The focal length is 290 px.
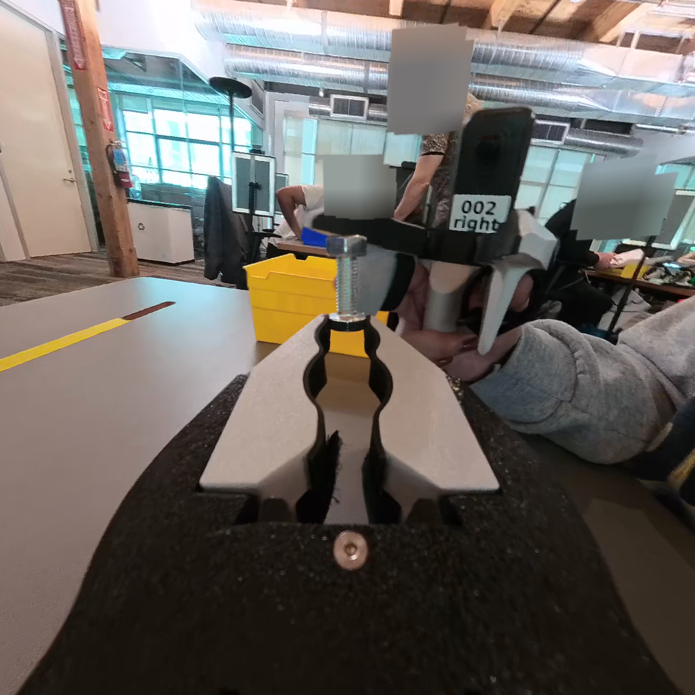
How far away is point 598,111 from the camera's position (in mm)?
4004

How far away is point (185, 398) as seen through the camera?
277mm

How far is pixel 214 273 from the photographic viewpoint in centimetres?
202.9

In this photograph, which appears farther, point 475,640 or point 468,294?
point 468,294

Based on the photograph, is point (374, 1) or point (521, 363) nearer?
point (521, 363)

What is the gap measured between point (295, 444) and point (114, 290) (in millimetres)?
668

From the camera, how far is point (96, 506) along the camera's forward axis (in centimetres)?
17.1

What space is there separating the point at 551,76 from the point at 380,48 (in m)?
2.144

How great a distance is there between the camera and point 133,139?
4.905 metres

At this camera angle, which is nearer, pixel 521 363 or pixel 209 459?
pixel 209 459

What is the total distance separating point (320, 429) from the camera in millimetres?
76

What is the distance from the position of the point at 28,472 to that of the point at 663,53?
6.064 metres

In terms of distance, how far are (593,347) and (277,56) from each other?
5825 millimetres

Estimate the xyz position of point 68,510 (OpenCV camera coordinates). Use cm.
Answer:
(-15.9, 9.3, 16.7)

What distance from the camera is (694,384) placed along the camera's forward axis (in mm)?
229

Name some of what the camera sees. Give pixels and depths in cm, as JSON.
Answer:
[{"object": "yellow bin", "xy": [289, 297], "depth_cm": 37.5}, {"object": "nut", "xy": [348, 318], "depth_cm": 13.0}, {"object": "silver bolt", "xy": [346, 280], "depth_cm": 12.6}, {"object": "grey table", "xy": [113, 395], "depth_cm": 26.7}, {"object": "grey sleeve", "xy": [586, 387], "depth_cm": 23.7}]

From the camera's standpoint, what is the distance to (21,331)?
1.174 ft

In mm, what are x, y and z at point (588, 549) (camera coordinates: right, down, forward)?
(44, 37, 54)
